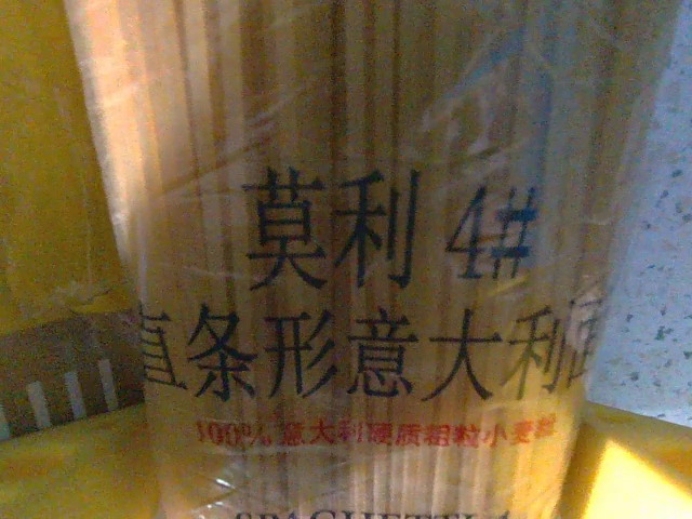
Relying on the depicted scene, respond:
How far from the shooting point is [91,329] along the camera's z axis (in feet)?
0.264

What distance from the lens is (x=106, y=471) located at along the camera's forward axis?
6.7 centimetres

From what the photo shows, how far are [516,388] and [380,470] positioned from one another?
0.95 inches

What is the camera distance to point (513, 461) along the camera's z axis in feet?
0.214

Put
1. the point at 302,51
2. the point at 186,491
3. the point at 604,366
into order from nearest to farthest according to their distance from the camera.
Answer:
the point at 302,51 < the point at 186,491 < the point at 604,366

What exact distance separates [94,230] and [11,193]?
0.53 inches

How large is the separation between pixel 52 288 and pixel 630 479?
100 mm

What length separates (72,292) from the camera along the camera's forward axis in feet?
0.254

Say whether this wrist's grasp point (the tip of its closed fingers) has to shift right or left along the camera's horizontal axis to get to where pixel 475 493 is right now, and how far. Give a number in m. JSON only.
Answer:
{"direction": "right", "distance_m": 0.019}

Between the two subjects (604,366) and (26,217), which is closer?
(26,217)

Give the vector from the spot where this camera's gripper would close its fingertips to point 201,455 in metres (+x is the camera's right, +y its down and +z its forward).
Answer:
(-0.024, -0.005, -0.028)

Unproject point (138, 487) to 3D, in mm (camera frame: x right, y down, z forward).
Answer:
(-37, 40, 74)

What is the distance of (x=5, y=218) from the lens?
71 mm

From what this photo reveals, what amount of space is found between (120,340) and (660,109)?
0.106 metres

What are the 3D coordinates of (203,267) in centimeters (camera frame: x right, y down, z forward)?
(-1.9, 0.0, 5.5)

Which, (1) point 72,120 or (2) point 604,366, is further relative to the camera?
(2) point 604,366

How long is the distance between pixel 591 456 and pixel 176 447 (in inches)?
2.71

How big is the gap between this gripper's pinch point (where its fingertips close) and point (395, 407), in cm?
3.5

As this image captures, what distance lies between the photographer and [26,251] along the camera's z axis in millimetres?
73

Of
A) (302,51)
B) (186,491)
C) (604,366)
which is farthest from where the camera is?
(604,366)

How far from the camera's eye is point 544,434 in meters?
0.066

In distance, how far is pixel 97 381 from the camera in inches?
3.12

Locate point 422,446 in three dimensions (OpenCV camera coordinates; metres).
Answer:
(0.011, 0.027, 0.063)

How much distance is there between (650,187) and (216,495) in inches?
3.69

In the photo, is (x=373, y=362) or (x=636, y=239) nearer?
(x=373, y=362)

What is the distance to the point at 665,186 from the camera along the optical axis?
0.255 ft
